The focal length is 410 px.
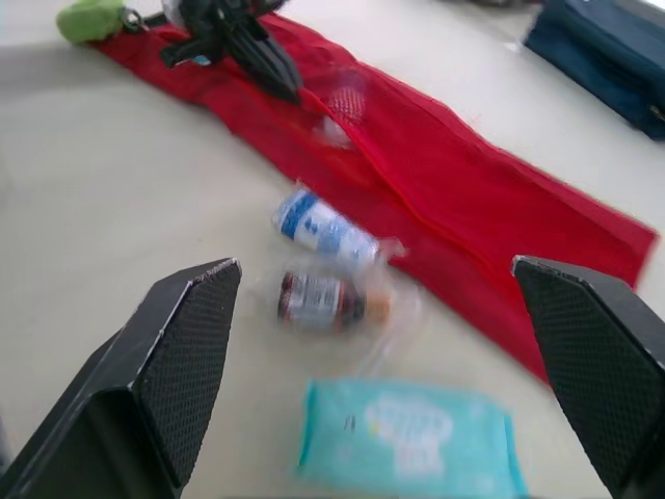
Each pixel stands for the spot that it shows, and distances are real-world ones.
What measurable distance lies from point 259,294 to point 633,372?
196mm

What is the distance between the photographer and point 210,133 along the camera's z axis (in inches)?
12.49

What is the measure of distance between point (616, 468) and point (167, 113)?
348 millimetres

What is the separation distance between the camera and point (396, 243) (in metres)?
0.261

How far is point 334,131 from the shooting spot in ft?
1.049

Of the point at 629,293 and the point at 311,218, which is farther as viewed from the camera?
the point at 311,218

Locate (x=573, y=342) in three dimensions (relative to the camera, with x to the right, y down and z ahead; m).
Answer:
(0.046, 0.018, 0.077)

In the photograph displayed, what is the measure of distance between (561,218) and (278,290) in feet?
0.740

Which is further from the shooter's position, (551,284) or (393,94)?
(393,94)

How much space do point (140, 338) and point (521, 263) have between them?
0.085 m

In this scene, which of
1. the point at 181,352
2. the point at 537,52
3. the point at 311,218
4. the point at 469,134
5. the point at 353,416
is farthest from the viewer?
the point at 537,52

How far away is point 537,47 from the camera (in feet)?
1.675

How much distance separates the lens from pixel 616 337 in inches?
2.57

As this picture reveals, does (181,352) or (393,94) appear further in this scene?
(393,94)

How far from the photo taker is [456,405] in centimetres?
18.8

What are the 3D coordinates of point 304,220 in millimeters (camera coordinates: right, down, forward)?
(-18, -18, 253)

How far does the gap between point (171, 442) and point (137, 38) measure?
39.9 cm

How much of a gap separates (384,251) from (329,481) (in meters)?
0.134

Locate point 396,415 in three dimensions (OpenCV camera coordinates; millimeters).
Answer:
(28, 74, 180)

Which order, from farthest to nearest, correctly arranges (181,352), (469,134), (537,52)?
(537,52), (469,134), (181,352)

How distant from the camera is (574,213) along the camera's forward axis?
0.316m

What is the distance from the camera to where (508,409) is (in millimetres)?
212

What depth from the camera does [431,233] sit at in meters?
0.272
